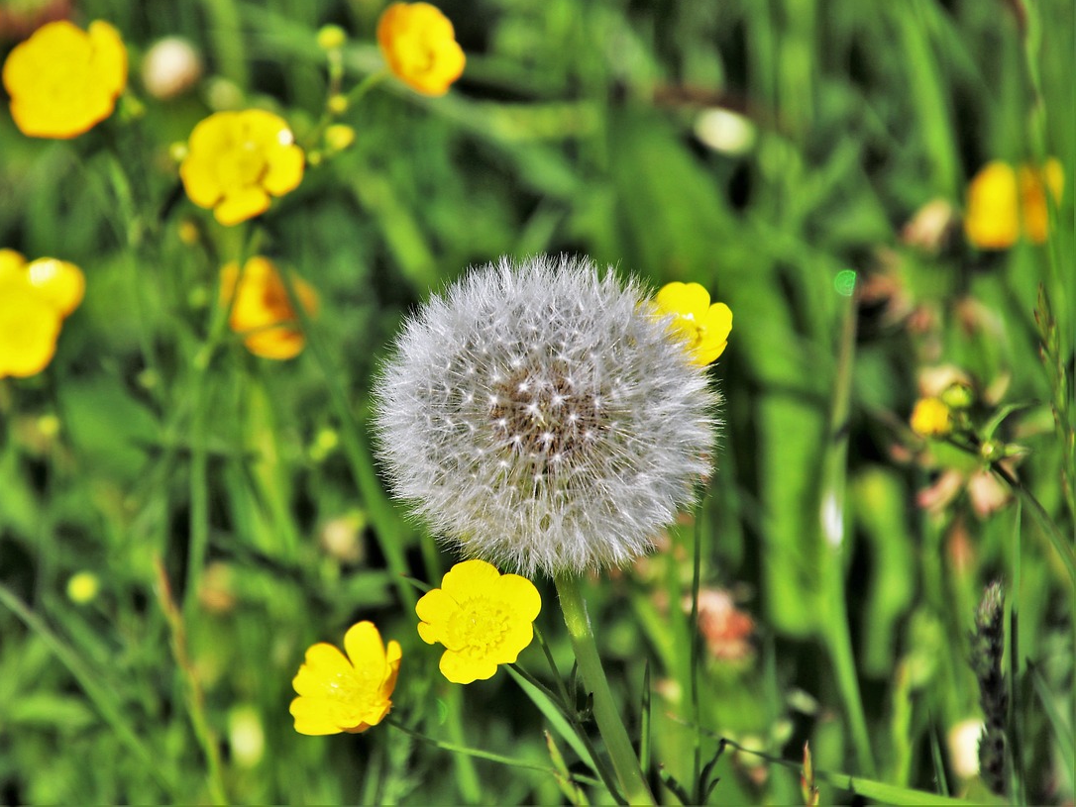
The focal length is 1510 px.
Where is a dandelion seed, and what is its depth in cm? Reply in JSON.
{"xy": [545, 418], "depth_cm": 17.8}
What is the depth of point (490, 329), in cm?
18.4
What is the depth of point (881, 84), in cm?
30.5
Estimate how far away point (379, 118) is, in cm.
30.2
